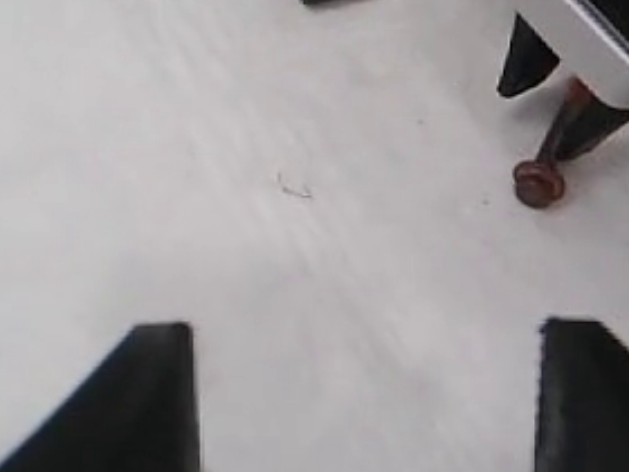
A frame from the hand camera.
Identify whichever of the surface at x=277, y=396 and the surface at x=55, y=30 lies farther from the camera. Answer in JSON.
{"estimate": "surface at x=55, y=30"}

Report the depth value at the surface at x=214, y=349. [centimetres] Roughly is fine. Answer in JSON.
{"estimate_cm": 38}

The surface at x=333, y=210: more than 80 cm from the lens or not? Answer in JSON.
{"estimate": false}

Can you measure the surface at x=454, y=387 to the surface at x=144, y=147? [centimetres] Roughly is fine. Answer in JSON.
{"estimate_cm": 15}

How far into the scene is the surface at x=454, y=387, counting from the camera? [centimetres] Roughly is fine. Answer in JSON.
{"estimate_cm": 38}

